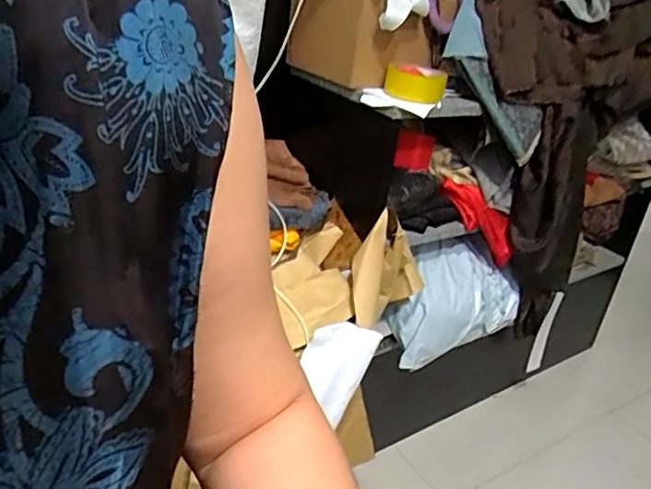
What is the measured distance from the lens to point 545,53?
3.282 feet

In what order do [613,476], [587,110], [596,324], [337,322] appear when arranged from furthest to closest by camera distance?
[596,324] → [613,476] → [587,110] → [337,322]

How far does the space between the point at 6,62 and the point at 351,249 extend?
2.808 ft

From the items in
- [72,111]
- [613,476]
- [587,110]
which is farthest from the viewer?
[613,476]

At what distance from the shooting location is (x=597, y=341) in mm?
1793

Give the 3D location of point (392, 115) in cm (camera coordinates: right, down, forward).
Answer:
(10.2, -19.5, 88.2)

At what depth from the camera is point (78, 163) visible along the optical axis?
0.612ft

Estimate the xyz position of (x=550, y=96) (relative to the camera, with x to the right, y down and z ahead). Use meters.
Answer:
(0.404, -0.265, 1.039)

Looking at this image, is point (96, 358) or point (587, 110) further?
point (587, 110)

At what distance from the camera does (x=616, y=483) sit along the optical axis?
1.409 meters

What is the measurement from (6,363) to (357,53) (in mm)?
821

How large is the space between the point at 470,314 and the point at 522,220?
8.32 inches

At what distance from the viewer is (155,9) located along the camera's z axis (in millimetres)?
211

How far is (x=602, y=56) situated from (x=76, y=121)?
118.5 cm

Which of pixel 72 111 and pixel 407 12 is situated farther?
pixel 407 12

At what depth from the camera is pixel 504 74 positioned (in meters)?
0.960

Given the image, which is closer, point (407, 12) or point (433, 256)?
point (407, 12)

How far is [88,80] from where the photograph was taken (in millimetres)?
186

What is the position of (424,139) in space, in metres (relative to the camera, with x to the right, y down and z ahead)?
(0.181, -0.191, 1.061)

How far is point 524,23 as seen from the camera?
3.129ft

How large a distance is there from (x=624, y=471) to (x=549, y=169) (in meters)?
0.874

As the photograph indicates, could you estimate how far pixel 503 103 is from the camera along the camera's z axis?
3.225 ft

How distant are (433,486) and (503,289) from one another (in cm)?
45.1
